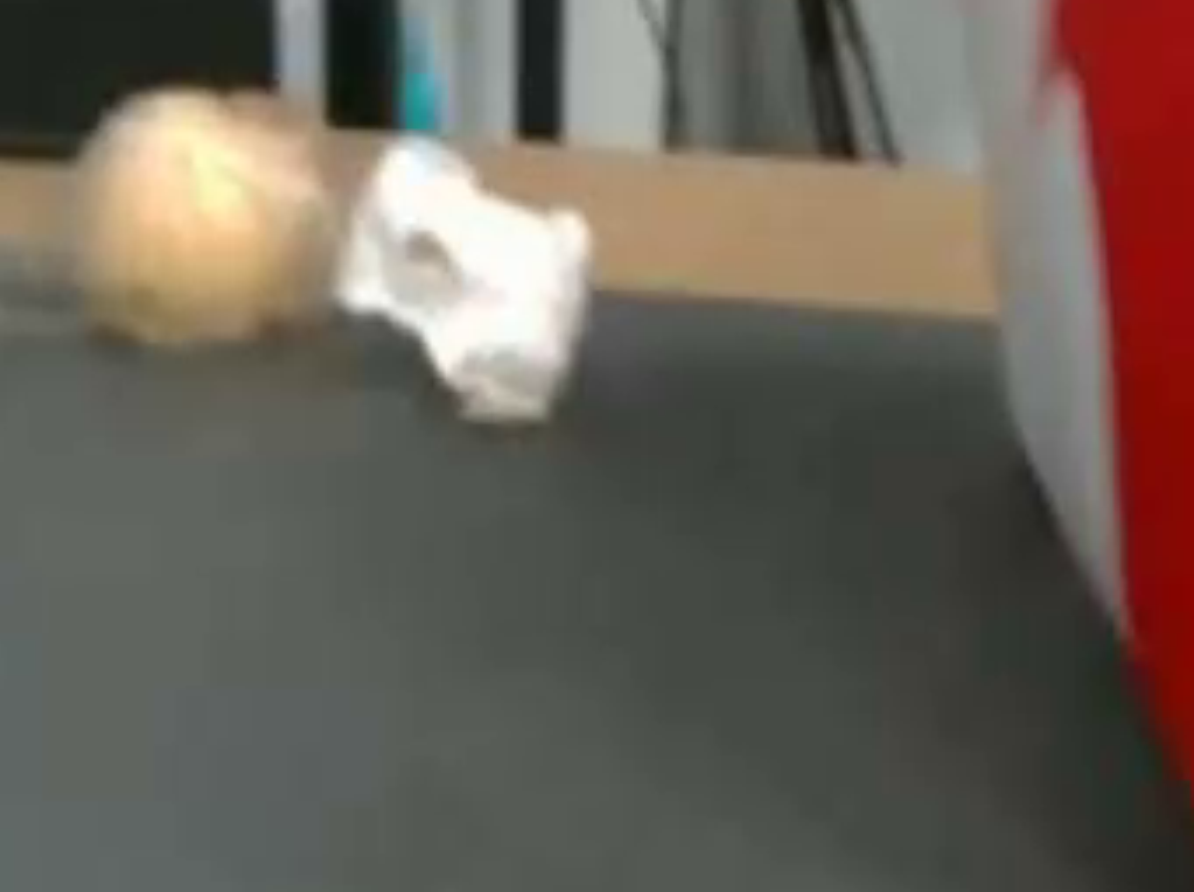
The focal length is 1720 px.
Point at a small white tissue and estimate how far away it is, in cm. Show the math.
Pixel: (481, 278)
Endpoints: (347, 229), (576, 341)
Size in the image = √((576 − 347)² + (341 − 229)²) = 255 px
True size ≈ 7.4 cm
Depth = focal length × true size ÷ size in the image = 1720 × 7.4 ÷ 255 = 49.9 cm
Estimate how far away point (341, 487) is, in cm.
45.5
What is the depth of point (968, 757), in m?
0.338
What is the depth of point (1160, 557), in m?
0.270
